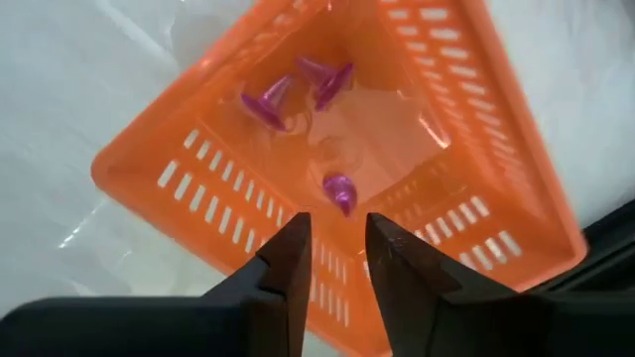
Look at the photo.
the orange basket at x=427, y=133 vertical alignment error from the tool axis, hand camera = 2.1 centimetres up
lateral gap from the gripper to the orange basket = 4.5 centimetres to the right
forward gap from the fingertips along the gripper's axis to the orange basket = 6.0 centimetres
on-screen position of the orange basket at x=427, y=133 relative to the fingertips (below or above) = above
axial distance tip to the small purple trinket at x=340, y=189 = 6.0 centimetres
